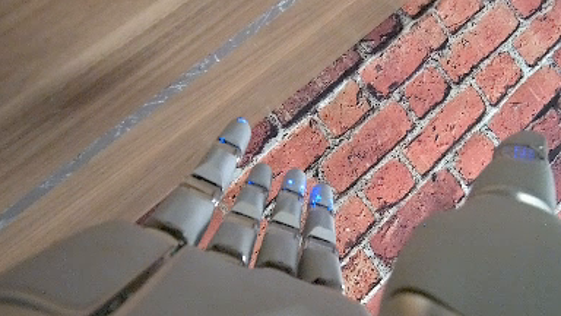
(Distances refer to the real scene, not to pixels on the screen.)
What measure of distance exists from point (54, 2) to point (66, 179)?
15.3 cm

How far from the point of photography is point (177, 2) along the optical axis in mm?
192

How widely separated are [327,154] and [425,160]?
0.17 metres

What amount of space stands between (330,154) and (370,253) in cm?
16.2

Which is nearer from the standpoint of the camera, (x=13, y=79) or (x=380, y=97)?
(x=13, y=79)

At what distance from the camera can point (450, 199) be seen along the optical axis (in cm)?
52.8

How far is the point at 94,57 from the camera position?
182 millimetres

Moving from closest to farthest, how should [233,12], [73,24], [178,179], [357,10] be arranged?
[73,24] < [233,12] < [357,10] < [178,179]

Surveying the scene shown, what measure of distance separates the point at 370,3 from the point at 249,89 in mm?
204

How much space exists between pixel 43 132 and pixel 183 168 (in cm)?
24.8

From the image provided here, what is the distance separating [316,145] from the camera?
53.1 centimetres

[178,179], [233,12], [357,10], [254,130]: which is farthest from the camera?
[254,130]

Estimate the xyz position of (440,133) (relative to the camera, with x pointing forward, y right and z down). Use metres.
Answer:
(0.548, 0.278, -0.038)

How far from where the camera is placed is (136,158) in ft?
1.03

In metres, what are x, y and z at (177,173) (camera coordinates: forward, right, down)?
(0.445, -0.135, 0.021)

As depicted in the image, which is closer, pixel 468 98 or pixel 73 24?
pixel 73 24

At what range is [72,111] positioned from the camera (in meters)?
0.20

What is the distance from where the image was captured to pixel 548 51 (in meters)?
0.59

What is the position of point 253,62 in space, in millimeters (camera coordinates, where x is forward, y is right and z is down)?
(329, -25, -84)

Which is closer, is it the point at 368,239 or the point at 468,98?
the point at 368,239

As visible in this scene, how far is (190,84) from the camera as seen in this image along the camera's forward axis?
274 millimetres

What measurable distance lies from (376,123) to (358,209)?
138mm

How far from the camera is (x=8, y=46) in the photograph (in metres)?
0.14
